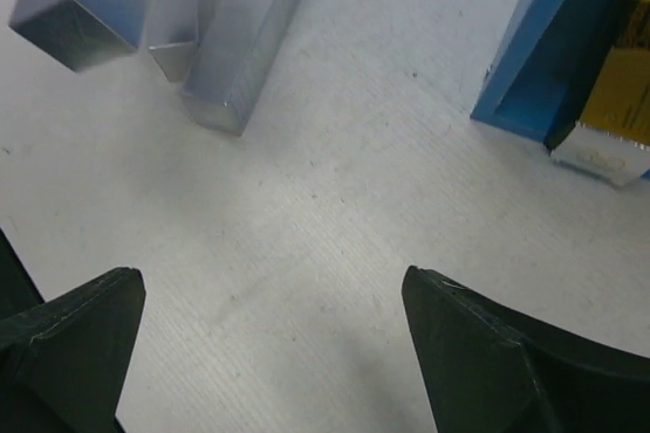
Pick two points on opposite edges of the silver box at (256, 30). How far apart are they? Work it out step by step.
Physical span ~ 5.2 cm
Opposite edges: (215, 13), (280, 40)
Span in pixels = sqrt((280 - 215)**2 + (40 - 13)**2) = 70 px
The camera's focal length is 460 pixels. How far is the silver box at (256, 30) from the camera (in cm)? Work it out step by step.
Depth = focal length * physical span / span in pixels = 460 * 5.2 / 70 = 34.2 cm
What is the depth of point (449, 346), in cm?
11.5
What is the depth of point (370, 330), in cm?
29.0
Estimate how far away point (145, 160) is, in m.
0.348
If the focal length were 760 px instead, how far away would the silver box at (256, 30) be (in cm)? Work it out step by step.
Depth = focal length * physical span / span in pixels = 760 * 5.2 / 70 = 56.5 cm
